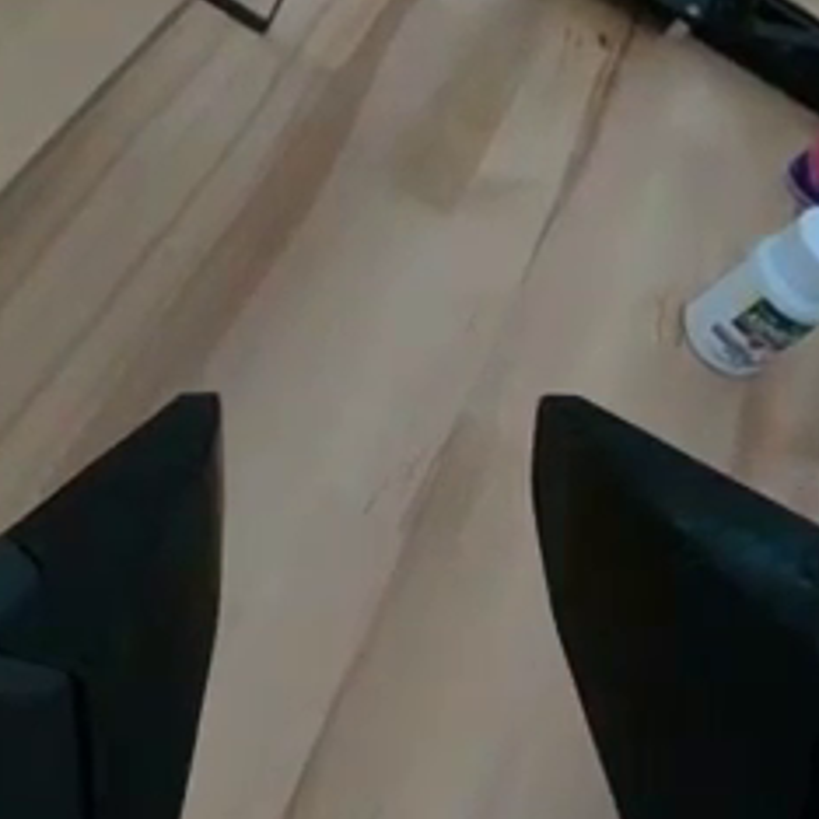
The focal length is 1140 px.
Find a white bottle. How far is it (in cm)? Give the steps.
Position in the image: (817, 260)
Edges: (750, 256), (811, 328)
Size in pixels = √((811 − 750)² + (328 − 256)²) = 94 px
Real size ≈ 4.5 cm
Depth = focal length × real size ÷ size in pixels = 1140 × 4.5 ÷ 94 = 54.6 cm
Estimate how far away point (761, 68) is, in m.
0.762
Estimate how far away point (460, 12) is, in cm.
69.5
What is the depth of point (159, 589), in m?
0.074
